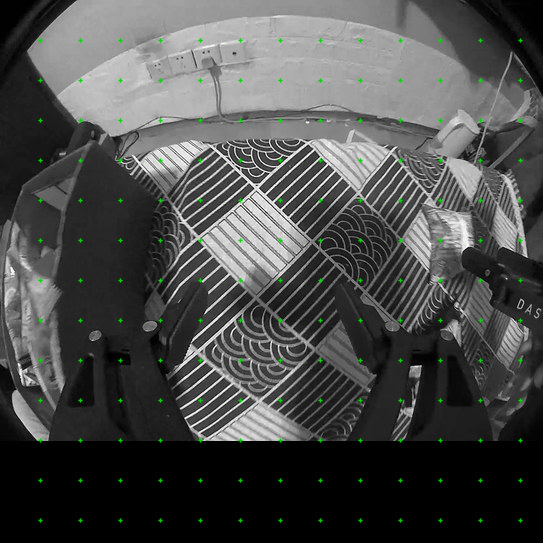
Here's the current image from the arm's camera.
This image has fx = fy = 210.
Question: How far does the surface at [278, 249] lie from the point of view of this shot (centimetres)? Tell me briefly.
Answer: About 19.0 centimetres.

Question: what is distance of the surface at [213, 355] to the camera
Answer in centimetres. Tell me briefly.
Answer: Looks like 15.3 centimetres.

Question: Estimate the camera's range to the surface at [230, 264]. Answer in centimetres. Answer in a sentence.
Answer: It's roughly 18.1 centimetres from the lens.

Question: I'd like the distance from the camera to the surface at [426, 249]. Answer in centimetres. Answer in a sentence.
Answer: Its depth is about 19.4 centimetres.

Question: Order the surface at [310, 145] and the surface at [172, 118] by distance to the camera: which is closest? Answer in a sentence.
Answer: The surface at [310, 145] is nearer.

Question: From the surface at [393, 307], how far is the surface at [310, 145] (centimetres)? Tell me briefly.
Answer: Approximately 19.3 centimetres.

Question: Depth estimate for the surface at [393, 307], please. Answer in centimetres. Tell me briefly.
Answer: Close to 17.8 centimetres.

